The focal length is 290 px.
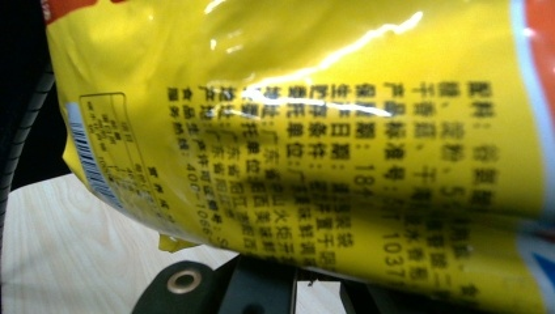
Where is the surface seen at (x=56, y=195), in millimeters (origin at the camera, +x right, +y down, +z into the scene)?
(-237, 42, 304)

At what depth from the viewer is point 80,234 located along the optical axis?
25.8 cm

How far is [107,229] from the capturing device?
265 millimetres

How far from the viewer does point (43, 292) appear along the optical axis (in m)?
0.208

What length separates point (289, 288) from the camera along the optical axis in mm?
60

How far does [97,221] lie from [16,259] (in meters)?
0.061

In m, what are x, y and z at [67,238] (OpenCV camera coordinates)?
(-0.188, 0.073, 0.253)

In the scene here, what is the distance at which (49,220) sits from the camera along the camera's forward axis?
272 millimetres

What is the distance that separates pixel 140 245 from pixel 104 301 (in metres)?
0.054

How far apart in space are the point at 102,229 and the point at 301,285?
0.190m

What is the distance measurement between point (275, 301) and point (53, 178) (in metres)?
0.378

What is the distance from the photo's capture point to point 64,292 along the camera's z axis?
20.9 cm

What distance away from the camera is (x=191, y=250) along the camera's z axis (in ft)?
0.818

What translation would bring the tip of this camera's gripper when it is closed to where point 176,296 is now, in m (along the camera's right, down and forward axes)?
(-0.030, 0.023, -0.053)

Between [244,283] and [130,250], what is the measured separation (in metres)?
0.227

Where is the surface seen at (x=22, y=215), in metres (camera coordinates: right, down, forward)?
(-0.249, 0.057, 0.277)

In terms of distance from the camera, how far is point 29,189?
31.2 cm

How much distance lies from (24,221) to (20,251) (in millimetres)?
44

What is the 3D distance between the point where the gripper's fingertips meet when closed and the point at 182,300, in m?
0.065

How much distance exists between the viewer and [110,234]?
0.260 meters
